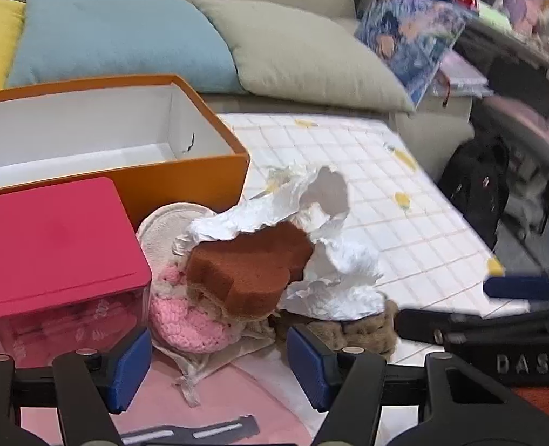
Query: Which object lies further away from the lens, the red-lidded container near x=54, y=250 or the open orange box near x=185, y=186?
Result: the open orange box
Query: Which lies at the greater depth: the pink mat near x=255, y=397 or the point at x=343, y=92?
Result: the point at x=343, y=92
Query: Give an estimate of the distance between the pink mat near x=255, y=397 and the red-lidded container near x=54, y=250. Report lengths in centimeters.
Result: roughly 20.0 cm
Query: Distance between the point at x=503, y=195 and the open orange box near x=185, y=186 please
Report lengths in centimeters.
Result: roughly 104.2 cm
